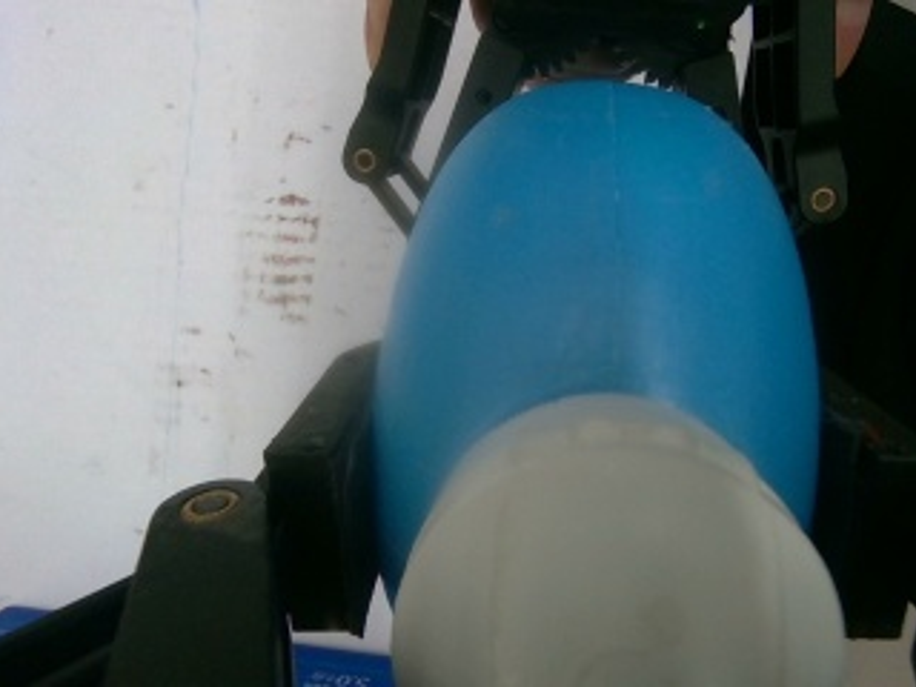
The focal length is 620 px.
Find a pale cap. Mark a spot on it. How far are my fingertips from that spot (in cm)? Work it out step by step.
Where the fingertips would meet: at (563, 385), depth ≈ 11.4 cm
Pale cap: at (614, 559), depth ≈ 5.5 cm
Ahead = object depth − fingertip depth = 5.5 − 11.4 = -5.9 cm
Right of the fingertips ≈ 0.0 cm
Down from the fingertips ≈ 1.2 cm
Distance = √(ahead² + right² + down²) = √((-5.9)² + 0.0² + 1.2²) = 6.0 cm
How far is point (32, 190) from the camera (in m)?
0.35
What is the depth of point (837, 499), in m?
0.08
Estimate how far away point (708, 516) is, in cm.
5.6
